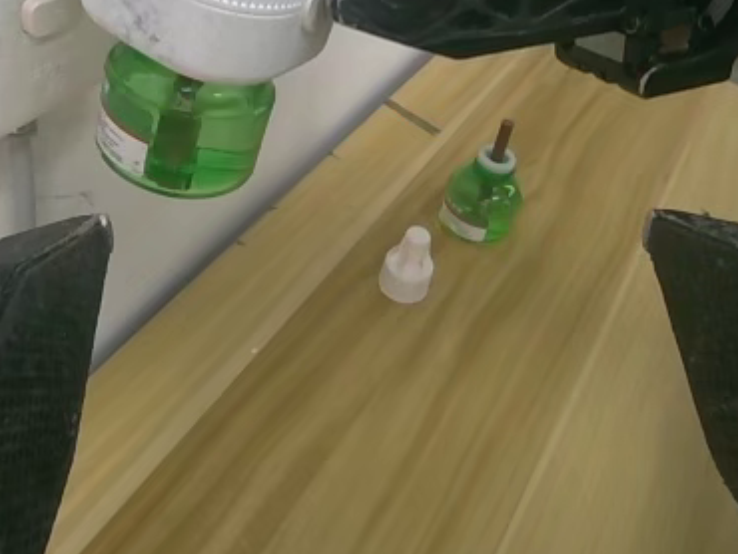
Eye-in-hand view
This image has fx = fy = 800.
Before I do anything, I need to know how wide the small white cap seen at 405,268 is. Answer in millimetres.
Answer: Looks like 26 millimetres.
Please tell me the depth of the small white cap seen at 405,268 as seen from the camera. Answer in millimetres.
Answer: Depth: 408 millimetres.
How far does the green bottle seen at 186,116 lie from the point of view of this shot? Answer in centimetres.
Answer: I'd estimate 18 centimetres.
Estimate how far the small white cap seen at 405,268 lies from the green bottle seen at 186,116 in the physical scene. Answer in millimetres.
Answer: Estimated: 248 millimetres.
